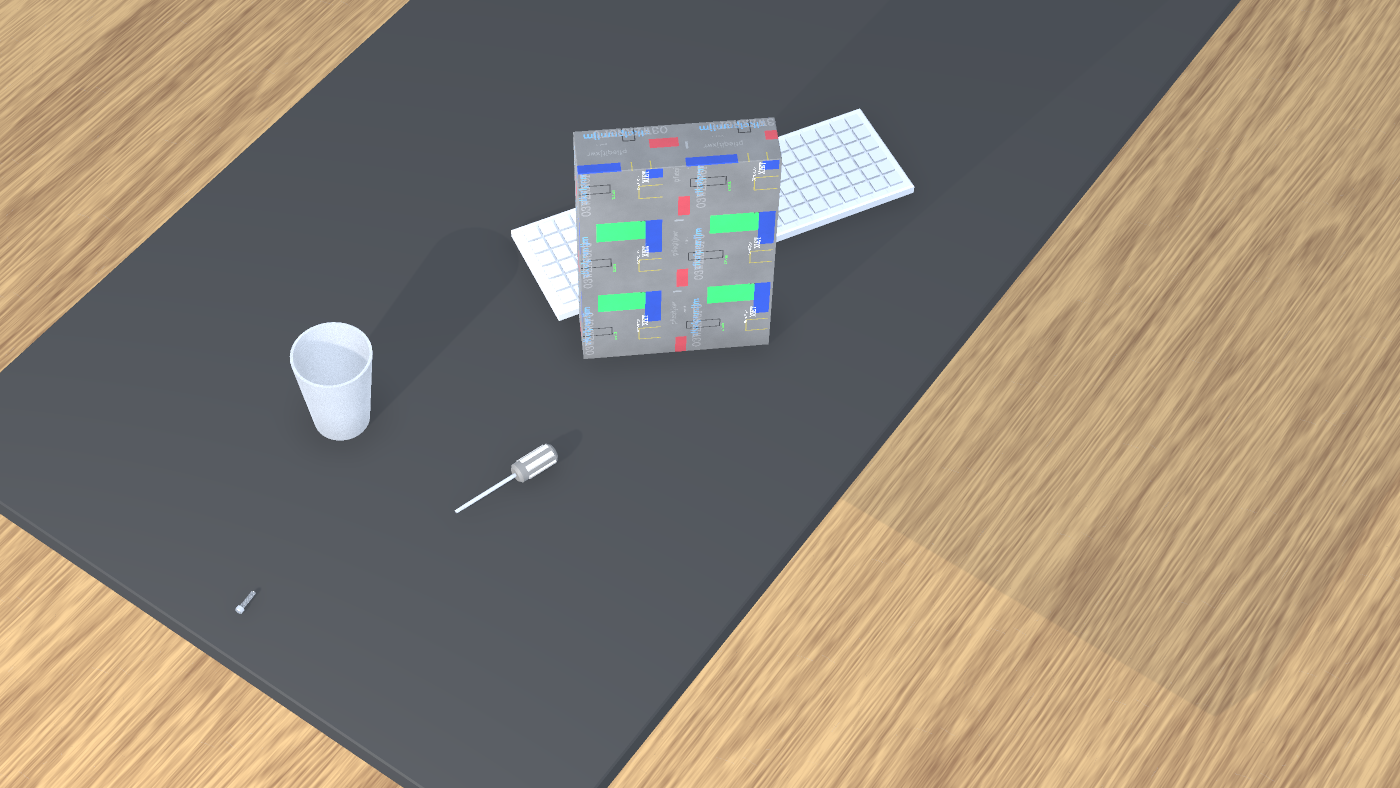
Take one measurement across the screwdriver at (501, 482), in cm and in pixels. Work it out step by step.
True span: about 12.0 cm
Opposite edges: (455, 511), (555, 450)
Span in the image = sqrt((555 - 455)^2 + (511 - 450)^2) = 117 px
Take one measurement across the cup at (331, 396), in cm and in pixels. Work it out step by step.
True span: about 12.0 cm
Opposite edges: (331, 322), (331, 438)
Span in the image = 438 - 322 = 116 px
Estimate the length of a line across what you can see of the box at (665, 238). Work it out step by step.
True span: about 20.1 cm
Opposite edges: (577, 245), (776, 231)
Span in the image = sqrt((776 - 577)^2 + (245 - 231)^2) = 199 px
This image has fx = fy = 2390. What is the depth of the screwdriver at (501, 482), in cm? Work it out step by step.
Distance = focal length * true span / span in the image = 2390 * 12.0 / 117 = 245.1 cm
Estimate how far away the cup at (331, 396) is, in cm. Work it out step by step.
Distance = focal length * true span / span in the image = 2390 * 12.0 / 116 = 247.2 cm
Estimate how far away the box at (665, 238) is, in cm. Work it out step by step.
Distance = focal length * true span / span in the image = 2390 * 20.1 / 199 = 241.4 cm
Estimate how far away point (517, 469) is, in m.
2.42
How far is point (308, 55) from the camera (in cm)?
375.1
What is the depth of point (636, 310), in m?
2.48
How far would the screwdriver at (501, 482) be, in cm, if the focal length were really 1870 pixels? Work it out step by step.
Distance = focal length * true span / span in the image = 1870 * 12.0 / 117 = 191.8 cm
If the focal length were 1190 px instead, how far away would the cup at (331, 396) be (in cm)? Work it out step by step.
Distance = focal length * true span / span in the image = 1190 * 12.0 / 116 = 123.1 cm
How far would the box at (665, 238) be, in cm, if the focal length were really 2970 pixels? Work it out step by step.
Distance = focal length * true span / span in the image = 2970 * 20.1 / 199 = 300.0 cm
